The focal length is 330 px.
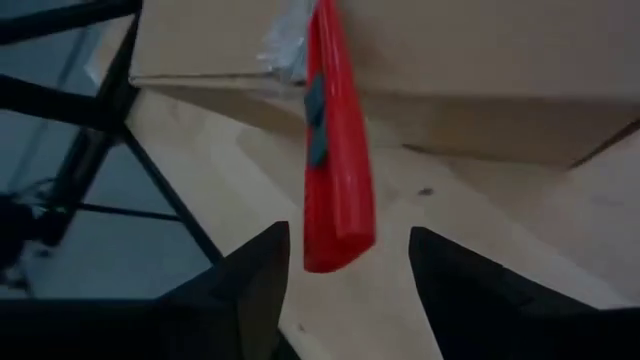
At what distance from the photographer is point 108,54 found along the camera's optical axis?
0.56 metres

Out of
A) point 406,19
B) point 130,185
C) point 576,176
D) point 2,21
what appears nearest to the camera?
point 406,19

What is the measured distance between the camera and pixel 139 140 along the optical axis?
52.1 cm

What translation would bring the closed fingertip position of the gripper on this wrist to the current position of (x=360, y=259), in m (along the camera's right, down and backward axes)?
(0.027, 0.060, -0.217)

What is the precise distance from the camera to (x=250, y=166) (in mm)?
407

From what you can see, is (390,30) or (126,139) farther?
(126,139)

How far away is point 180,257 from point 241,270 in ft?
1.41

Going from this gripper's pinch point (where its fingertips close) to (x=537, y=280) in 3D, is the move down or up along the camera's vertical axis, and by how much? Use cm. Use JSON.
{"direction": "down", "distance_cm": 6.1}

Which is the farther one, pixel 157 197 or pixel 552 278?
pixel 157 197

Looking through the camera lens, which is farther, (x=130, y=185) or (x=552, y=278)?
(x=130, y=185)

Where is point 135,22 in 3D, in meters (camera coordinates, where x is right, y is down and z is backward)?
(-0.299, -0.252, -0.510)

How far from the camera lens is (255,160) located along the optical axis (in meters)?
0.40

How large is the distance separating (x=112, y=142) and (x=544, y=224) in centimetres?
62.0

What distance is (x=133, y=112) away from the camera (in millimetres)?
534

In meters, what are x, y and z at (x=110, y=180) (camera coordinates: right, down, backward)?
(-0.364, -0.001, -0.549)

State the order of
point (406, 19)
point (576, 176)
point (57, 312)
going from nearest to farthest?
1. point (57, 312)
2. point (406, 19)
3. point (576, 176)

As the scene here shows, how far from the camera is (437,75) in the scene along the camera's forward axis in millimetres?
138

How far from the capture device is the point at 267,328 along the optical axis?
81 millimetres

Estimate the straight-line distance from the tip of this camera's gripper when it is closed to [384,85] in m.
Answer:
0.07

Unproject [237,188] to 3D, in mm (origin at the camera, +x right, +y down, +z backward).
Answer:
(-110, 9, -414)

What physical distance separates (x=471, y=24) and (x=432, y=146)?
0.489 ft

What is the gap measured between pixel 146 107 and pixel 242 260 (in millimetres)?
536

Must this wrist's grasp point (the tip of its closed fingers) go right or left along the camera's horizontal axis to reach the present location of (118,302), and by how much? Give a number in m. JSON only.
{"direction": "left", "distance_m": 0.034}

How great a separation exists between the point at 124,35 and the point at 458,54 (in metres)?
0.59

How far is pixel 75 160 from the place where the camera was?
56.4 centimetres

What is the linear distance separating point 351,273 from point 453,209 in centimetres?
11.8

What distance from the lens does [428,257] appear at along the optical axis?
3.67 inches
